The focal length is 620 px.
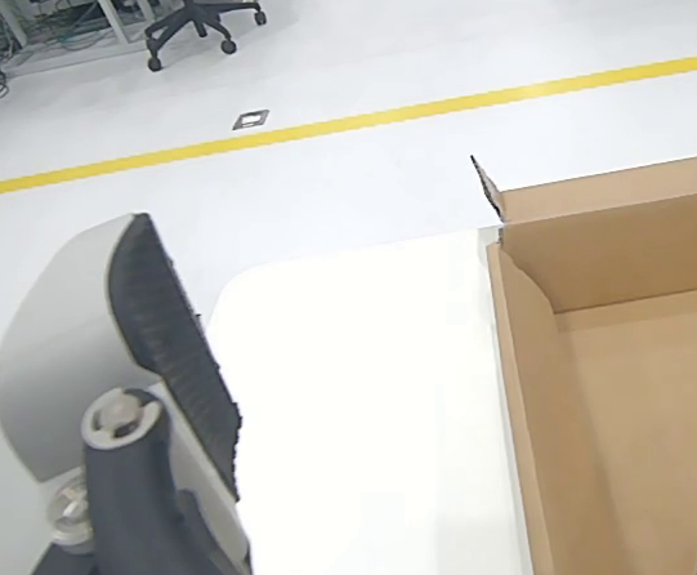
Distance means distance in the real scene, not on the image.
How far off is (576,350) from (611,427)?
0.192ft

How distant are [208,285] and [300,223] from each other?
0.304 m

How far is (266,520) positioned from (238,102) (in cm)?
238.0

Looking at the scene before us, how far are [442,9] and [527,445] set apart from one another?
2791 millimetres

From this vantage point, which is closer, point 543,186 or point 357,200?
point 543,186

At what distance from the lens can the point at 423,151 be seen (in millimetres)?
1893

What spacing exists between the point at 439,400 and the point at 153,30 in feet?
10.688

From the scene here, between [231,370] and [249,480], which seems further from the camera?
[231,370]

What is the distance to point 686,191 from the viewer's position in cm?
34.7

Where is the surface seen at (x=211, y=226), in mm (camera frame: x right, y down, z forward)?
(-402, -185, 1933)

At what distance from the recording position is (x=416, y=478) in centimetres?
34.6

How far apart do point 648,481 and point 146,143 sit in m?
2.459

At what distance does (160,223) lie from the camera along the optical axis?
6.628 feet

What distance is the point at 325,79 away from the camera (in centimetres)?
246.9

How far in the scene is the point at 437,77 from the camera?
2236mm

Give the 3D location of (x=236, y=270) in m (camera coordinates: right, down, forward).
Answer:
(-0.296, -0.048, 1.738)

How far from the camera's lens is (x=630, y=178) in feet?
1.869

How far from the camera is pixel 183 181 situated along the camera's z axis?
217.0 centimetres

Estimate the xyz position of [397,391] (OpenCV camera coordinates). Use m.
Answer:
(0.031, 0.065, 0.395)

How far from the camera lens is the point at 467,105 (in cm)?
202.6

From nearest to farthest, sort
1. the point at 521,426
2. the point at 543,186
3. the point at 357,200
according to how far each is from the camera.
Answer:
the point at 521,426 → the point at 543,186 → the point at 357,200

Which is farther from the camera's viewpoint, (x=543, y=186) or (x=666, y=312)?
(x=543, y=186)

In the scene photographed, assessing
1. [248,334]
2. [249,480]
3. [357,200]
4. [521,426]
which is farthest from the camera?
[357,200]
